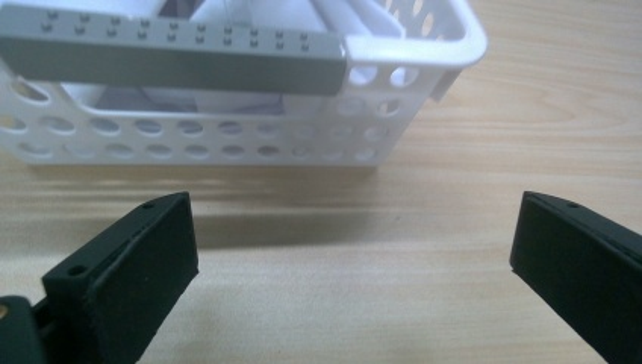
distance from the grey handle bar seen at <171, 64> to pixel <571, 313> is roughly 4 in
When pixel <323, 340> and the grey handle bar seen at <171, 64> are compared by distance to the camera, the closer is the grey handle bar seen at <171, 64>.
The distance between the lens and pixel <397, 226> is 6 in.
Measured from the camera, the farther of pixel <597, 146> and pixel <161, 210> is pixel <597, 146>.
Looking at pixel <24, 173> and pixel <450, 49>, the camera sits closer to pixel <450, 49>.
